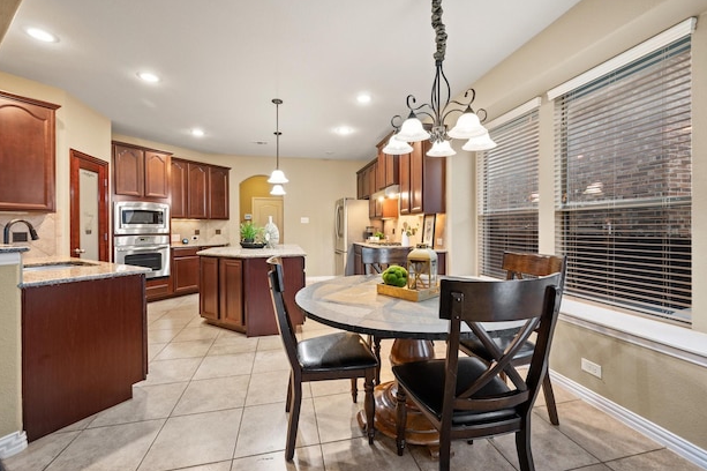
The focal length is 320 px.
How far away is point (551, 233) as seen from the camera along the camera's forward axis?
9.03 ft

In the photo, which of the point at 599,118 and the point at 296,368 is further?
the point at 599,118

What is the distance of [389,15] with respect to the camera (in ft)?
7.24

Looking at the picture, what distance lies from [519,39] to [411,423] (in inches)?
112

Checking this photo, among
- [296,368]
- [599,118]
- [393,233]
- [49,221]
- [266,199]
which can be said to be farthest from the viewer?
[266,199]

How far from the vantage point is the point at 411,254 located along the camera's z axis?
180cm

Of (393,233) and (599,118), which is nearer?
(599,118)

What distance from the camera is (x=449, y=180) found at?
383 centimetres

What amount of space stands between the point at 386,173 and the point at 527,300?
13.0 ft

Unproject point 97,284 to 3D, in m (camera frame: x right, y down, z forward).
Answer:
(-1.62, 0.31, 2.00)

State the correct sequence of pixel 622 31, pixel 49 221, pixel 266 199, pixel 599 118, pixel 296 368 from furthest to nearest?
pixel 266 199
pixel 49 221
pixel 599 118
pixel 622 31
pixel 296 368

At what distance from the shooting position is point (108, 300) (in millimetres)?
2058

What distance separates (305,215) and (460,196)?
396 cm

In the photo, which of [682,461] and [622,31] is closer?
[682,461]

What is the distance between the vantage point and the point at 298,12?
2171mm

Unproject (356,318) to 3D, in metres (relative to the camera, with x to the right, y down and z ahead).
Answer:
(0.01, 0.36, 1.40)

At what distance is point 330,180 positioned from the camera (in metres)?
7.15

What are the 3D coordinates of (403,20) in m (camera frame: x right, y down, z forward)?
(0.35, -1.52, 2.26)

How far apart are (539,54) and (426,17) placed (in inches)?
37.6

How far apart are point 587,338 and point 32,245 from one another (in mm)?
4988

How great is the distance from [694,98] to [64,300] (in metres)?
3.71

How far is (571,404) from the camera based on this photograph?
214 centimetres

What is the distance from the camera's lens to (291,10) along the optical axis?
2.16 metres
